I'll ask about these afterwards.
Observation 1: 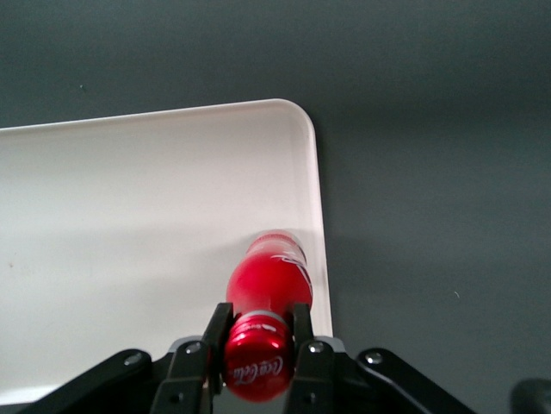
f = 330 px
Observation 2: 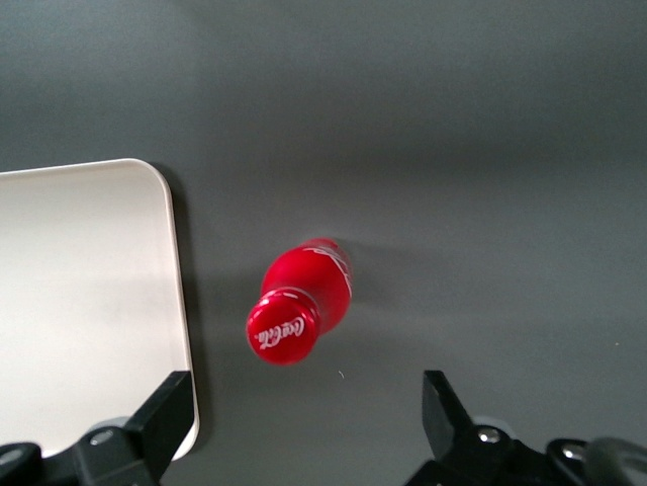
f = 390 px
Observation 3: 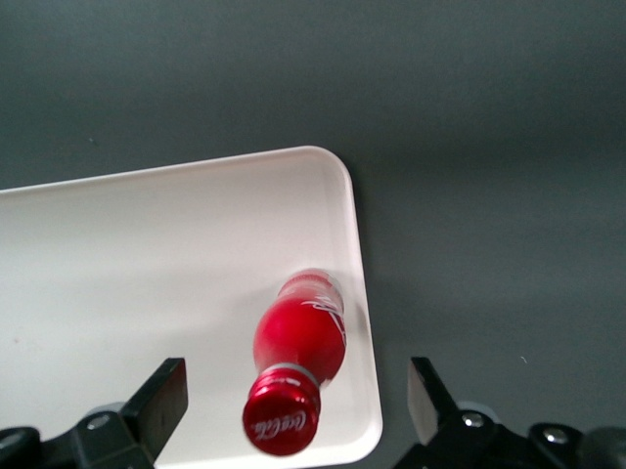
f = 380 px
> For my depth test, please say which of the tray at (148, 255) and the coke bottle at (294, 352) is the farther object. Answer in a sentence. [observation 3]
Of the pair the tray at (148, 255) and the coke bottle at (294, 352), the one farther out is the tray.
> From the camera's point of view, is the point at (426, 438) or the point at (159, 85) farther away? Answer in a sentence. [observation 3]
For the point at (159, 85) versus the point at (426, 438), the deeper object is the point at (159, 85).
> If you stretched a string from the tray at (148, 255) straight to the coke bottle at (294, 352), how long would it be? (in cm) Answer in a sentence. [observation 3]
The segment joining the tray at (148, 255) and the coke bottle at (294, 352) has a length of 20.3 centimetres.
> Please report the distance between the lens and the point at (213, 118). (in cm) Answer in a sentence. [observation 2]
In camera coordinates, the point at (213, 118) has a depth of 32.8 centimetres.
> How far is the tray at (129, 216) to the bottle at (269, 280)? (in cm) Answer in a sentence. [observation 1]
Measured in 3D, the distance from the tray at (129, 216) to the bottle at (269, 280) is 20.8 centimetres.
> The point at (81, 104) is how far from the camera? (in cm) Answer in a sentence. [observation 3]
Measured from the camera, the point at (81, 104) is 31.2 centimetres away.
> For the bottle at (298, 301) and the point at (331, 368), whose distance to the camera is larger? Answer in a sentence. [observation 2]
Of the two, the bottle at (298, 301) and the point at (331, 368), the farther is the point at (331, 368).
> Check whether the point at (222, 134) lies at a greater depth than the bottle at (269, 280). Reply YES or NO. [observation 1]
YES.
